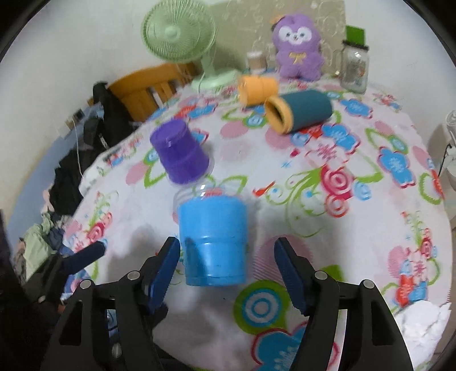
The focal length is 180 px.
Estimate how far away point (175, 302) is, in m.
0.157
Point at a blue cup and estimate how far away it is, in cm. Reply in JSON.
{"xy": [212, 240], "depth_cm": 13.3}
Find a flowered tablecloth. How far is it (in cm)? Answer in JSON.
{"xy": [328, 177], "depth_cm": 19.6}
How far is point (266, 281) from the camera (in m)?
0.151
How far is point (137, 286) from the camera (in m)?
0.067
